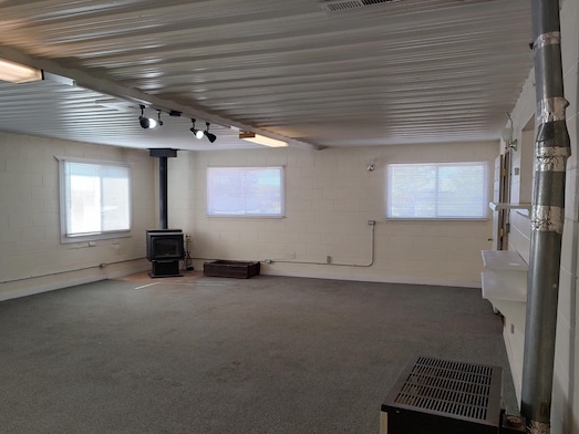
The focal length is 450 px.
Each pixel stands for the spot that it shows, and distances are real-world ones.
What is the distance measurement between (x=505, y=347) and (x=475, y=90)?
2.39 metres

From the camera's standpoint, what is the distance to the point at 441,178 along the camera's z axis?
7.51m

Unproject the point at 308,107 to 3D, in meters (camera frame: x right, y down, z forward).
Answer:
(0.19, -1.11, 4.66)

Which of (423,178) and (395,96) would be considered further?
(423,178)

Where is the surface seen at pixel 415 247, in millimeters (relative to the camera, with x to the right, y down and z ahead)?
(2114, 512, 7649)

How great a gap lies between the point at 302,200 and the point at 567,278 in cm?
666

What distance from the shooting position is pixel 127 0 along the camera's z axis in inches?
85.2

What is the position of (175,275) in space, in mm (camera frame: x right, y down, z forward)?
(-2099, 1071, 8294)

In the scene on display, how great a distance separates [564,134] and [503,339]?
364 centimetres

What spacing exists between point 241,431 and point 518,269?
5.99 feet

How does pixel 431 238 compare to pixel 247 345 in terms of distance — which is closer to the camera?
pixel 247 345

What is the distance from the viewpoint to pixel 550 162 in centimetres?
149

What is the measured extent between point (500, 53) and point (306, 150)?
5.29m

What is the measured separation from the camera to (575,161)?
1649 mm

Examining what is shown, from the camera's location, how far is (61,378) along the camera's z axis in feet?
11.5

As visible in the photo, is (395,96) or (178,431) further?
(395,96)

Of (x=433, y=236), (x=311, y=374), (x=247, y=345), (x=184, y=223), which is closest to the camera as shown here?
(x=311, y=374)

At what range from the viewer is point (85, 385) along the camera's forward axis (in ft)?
11.1

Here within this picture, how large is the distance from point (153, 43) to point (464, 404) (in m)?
2.52

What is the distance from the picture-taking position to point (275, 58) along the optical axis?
120 inches

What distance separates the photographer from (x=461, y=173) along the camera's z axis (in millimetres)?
7391

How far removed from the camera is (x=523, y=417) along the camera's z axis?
59.3 inches

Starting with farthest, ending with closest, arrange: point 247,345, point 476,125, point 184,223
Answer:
1. point 184,223
2. point 476,125
3. point 247,345
